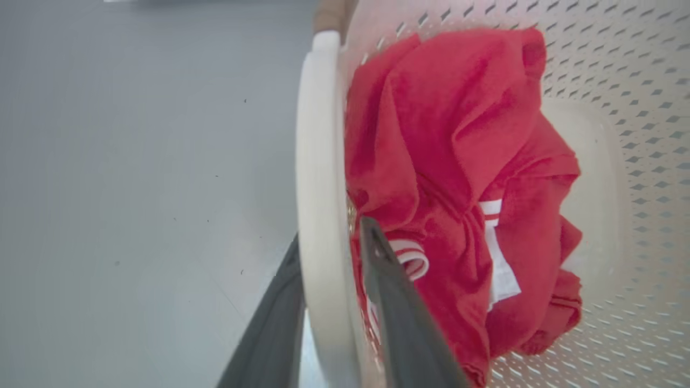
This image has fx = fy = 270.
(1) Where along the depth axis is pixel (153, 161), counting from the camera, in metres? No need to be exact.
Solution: Approximately 0.22 m
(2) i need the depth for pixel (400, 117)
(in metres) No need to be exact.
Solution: Approximately 0.13 m
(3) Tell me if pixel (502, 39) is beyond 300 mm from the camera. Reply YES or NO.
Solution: NO
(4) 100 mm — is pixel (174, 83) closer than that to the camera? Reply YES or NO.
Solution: NO
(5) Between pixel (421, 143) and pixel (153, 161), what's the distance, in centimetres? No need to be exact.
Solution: Approximately 21 cm
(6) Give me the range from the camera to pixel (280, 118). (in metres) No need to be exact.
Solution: Approximately 0.22 m
